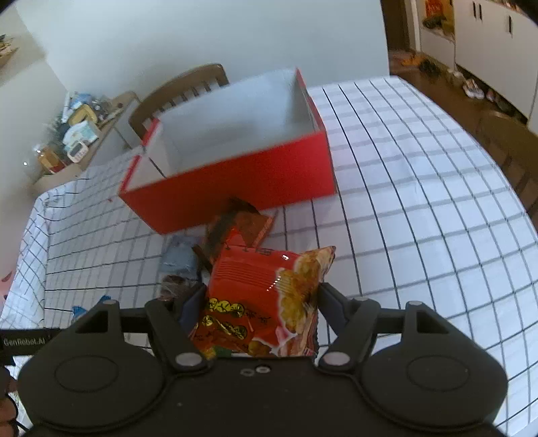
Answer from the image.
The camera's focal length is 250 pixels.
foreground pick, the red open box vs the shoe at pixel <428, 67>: The red open box.
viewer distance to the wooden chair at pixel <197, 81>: 88.5 cm.
